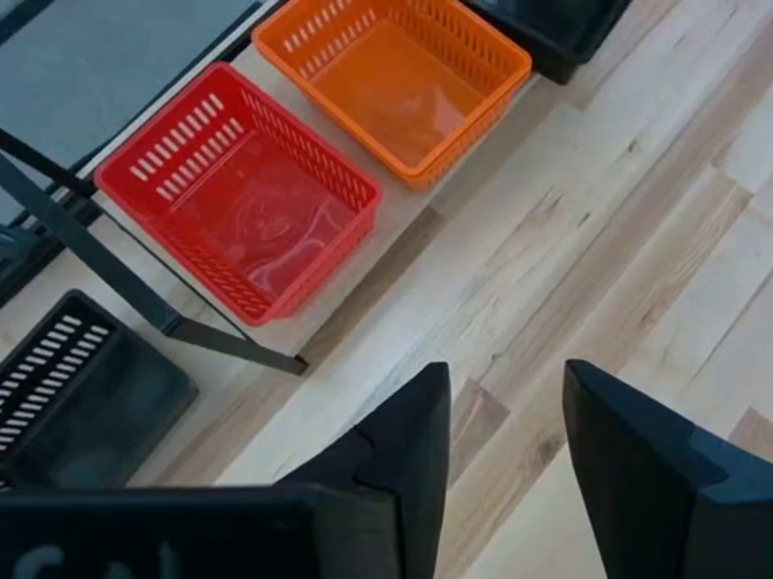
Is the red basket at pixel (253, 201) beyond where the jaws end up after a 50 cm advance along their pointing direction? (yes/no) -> No
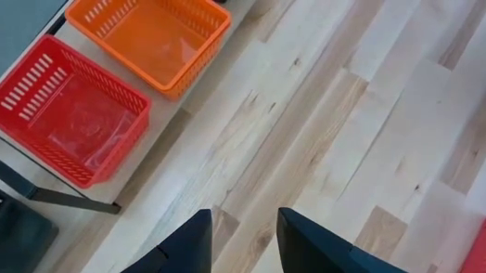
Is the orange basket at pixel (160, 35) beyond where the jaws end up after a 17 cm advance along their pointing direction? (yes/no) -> Yes
